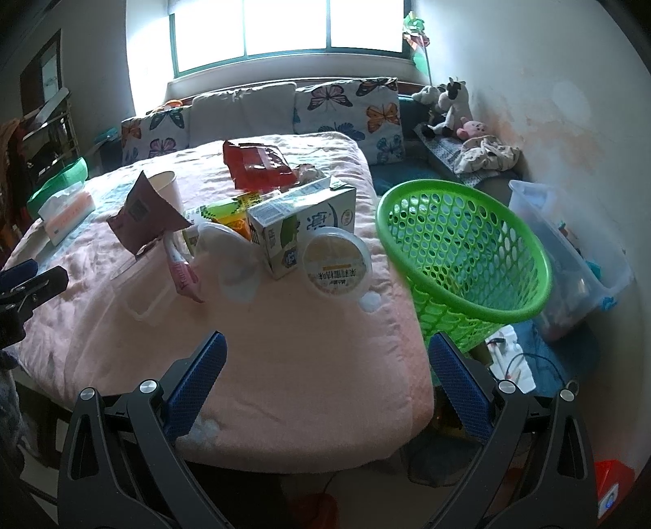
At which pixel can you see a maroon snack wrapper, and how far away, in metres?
(143, 216), 0.204 metres

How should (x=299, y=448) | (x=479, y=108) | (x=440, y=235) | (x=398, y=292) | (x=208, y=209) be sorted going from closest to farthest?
1. (x=299, y=448)
2. (x=398, y=292)
3. (x=208, y=209)
4. (x=440, y=235)
5. (x=479, y=108)

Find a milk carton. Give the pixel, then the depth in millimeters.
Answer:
(301, 228), 226 millimeters

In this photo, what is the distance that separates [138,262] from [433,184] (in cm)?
42.4

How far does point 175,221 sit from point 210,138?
1158mm

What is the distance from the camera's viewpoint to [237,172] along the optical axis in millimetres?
287

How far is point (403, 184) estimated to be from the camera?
1.179ft

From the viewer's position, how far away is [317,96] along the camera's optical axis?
3.424ft

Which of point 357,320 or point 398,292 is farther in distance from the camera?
point 398,292

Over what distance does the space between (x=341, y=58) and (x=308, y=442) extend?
216.0 cm

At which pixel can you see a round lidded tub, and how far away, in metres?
[336, 265], 0.221 metres

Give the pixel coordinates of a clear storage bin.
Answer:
(570, 252)

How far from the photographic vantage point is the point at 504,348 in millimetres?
459

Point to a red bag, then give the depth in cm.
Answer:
(256, 163), 29.8 cm

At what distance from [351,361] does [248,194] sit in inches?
8.62

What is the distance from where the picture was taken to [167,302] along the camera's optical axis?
0.195m

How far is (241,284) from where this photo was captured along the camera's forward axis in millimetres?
237

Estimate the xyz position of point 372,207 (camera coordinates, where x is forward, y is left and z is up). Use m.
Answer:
(0.327, -0.060, 0.074)

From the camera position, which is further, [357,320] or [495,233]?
[495,233]

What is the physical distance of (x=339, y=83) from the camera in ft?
3.361

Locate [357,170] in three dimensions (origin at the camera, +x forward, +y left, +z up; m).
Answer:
(0.424, -0.053, 0.164)

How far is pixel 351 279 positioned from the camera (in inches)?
8.56

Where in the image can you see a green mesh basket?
(464,261)
